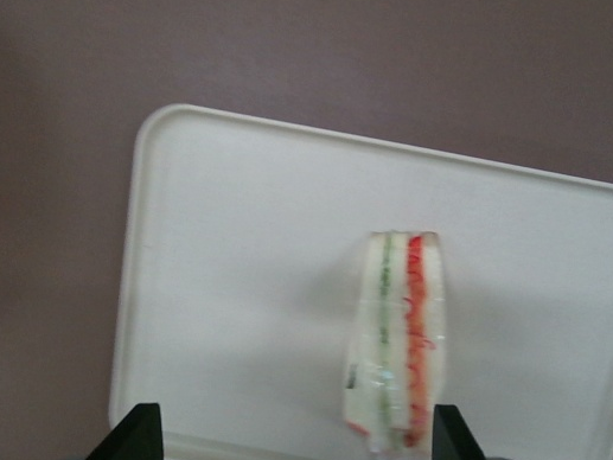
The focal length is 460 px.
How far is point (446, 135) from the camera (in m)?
0.315
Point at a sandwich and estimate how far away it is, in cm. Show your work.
Position in the image: (401, 340)
Edges: (349, 341), (445, 353)
Apparent span = √((445 − 349)² + (353 − 341)²) = 97 px
Actual span ≈ 6.8 cm
Distance = focal length × actual span / apparent span = 460 × 6.8 / 97 = 32.2 cm
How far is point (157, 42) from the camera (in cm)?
31.3
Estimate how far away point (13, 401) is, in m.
0.364
